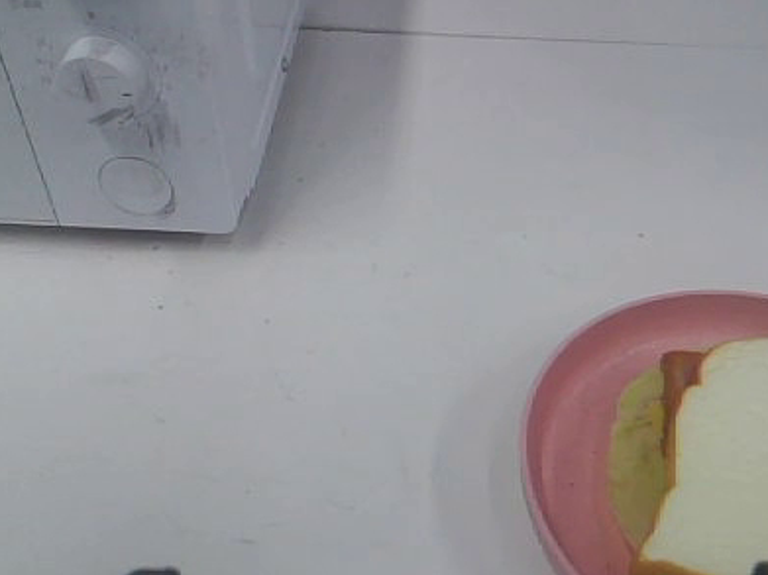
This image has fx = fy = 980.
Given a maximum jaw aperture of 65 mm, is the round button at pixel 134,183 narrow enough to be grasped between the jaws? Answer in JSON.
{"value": true}
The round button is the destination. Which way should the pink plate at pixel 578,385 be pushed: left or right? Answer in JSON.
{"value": "left"}
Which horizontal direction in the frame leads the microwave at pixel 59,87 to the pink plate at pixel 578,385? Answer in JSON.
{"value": "right"}
